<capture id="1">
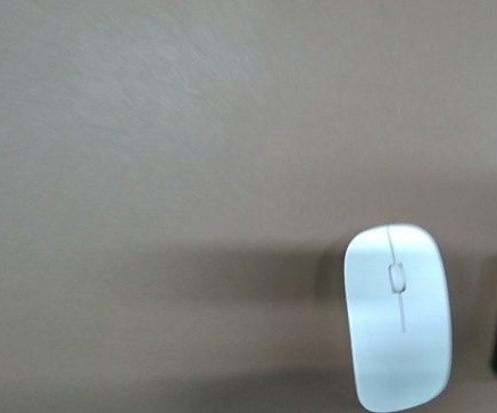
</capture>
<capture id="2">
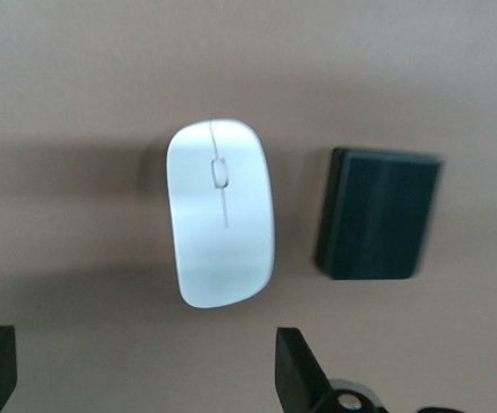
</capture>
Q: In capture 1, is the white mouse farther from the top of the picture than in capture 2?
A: yes
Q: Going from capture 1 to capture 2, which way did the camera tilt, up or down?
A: down
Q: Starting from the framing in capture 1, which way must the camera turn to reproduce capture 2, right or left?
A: right
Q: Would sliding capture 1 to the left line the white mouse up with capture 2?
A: yes
